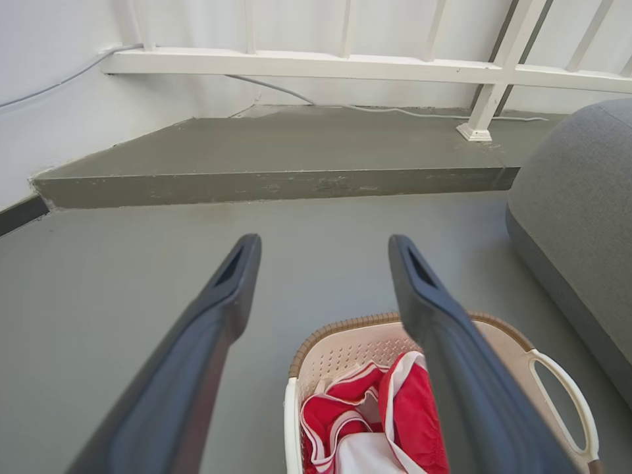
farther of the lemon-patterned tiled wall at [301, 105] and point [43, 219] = Not found.
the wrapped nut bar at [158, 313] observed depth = Wrapped nut bar not visible.
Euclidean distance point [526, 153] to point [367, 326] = 71.4 centimetres.
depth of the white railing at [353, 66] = 64.8 centimetres.
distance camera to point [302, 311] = 52.1 centimetres.
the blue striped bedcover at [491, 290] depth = Not found.
